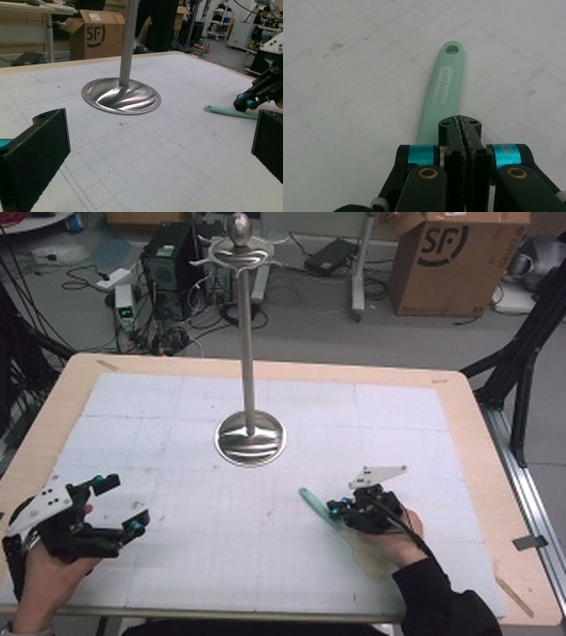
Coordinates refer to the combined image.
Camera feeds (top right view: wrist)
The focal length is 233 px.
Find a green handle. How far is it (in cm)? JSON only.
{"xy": [440, 90], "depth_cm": 12.5}
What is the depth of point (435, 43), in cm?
14.7
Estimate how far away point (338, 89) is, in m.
0.139
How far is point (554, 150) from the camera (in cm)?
10.7
